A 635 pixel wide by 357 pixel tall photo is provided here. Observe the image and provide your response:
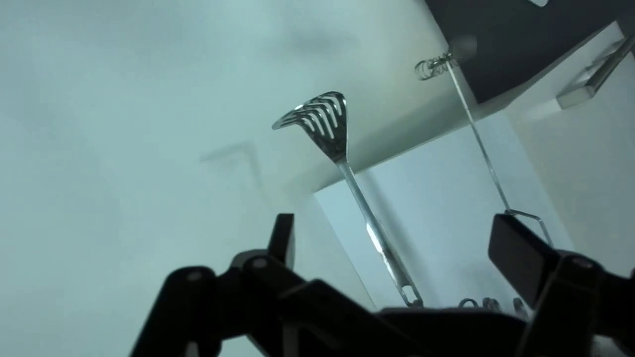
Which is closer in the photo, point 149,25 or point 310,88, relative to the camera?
point 149,25

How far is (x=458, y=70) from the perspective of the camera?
0.915 metres

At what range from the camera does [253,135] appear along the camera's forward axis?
22.00 inches

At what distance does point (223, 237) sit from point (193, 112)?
180 mm

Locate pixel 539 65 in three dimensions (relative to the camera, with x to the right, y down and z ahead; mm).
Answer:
(482, -252, 802)

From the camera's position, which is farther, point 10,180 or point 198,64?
point 198,64

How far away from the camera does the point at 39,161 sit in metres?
0.400

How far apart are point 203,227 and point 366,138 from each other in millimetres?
354

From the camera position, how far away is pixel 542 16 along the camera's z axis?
762mm

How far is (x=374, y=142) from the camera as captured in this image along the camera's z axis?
705 millimetres

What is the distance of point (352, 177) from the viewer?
1.427 feet

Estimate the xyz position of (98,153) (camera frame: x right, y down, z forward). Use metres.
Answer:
(-0.264, -0.032, 0.434)

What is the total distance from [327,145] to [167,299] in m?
0.356

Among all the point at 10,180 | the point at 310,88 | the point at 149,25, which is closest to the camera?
the point at 10,180

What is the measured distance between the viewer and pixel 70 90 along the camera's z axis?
432mm

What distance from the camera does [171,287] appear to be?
3.95 inches
